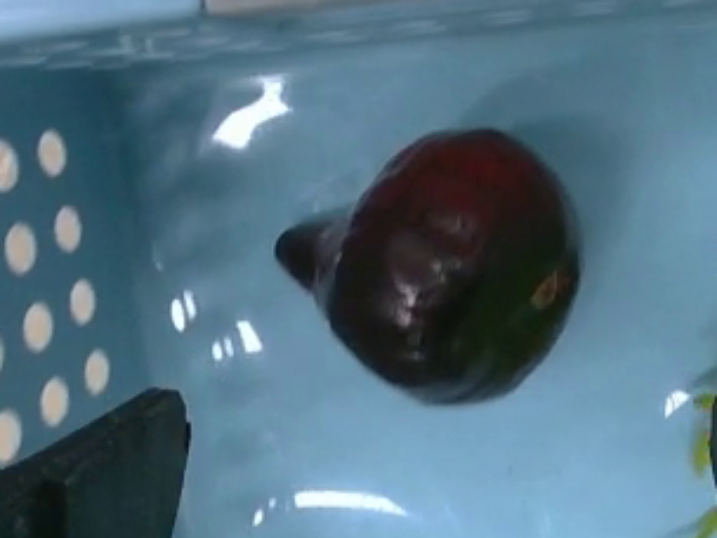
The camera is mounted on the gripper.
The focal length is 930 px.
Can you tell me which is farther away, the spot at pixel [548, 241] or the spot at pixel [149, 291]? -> spot at pixel [149, 291]
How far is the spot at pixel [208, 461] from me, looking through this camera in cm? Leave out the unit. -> 21.7
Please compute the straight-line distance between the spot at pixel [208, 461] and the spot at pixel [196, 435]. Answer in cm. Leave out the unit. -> 0.7
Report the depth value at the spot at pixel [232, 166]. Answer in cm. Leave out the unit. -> 19.8
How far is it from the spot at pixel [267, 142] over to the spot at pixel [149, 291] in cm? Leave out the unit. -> 4.3
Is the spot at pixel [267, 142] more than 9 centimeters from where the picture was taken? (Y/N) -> Y
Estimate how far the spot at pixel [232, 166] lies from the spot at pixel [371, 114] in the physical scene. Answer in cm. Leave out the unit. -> 3.2
